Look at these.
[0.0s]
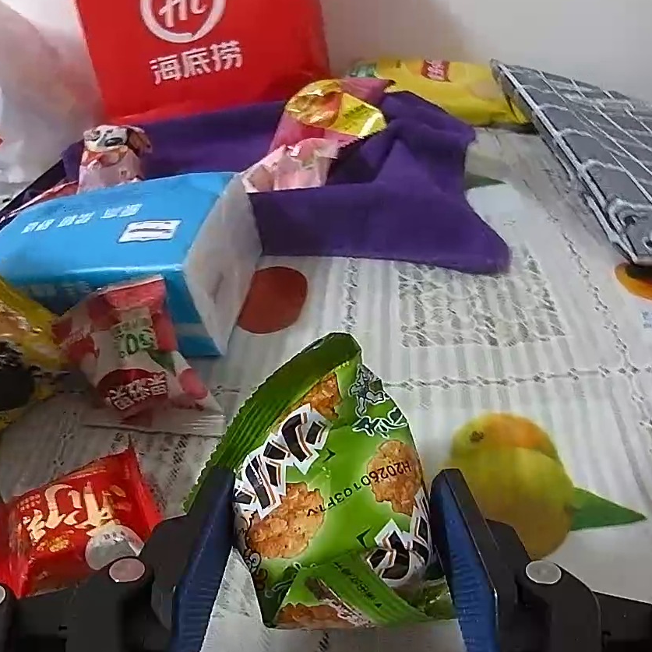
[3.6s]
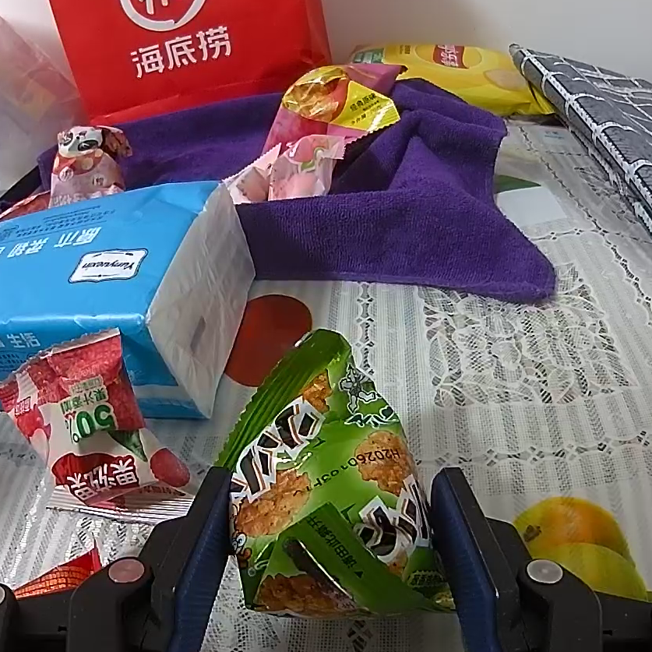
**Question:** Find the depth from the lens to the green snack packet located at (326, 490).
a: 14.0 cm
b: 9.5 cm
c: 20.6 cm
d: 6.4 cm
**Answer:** b: 9.5 cm

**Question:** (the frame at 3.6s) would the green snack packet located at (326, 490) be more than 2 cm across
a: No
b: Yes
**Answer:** b: Yes

